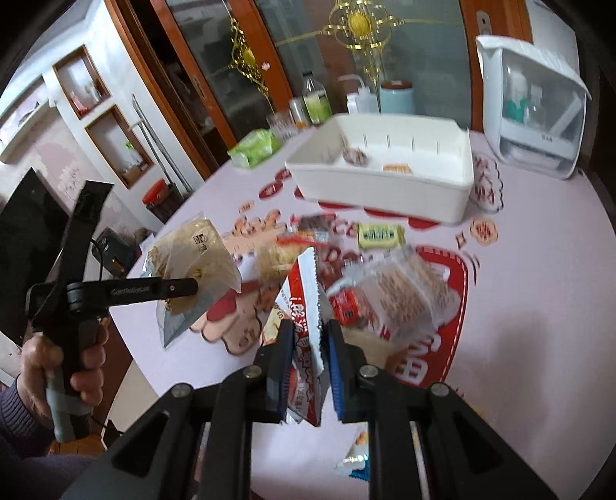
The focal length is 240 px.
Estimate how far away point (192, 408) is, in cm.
5.6
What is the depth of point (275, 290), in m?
0.345
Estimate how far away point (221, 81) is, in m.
0.763
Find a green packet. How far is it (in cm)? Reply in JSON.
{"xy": [256, 148], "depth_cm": 61.8}
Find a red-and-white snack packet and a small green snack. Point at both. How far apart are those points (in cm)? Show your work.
Red-and-white snack packet: at (304, 308), depth ≈ 12.0 cm
Small green snack: at (381, 234), depth ≈ 32.7 cm
Offset in the image plane ≈ 12.6 cm
Depth offset = 32.7 - 12.0 = 20.7 cm
Distance = √(offset in the image plane² + depth offset²) = √(12.6² + 20.7²) = 24.2 cm
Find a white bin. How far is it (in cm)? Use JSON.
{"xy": [385, 180], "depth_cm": 31.2}
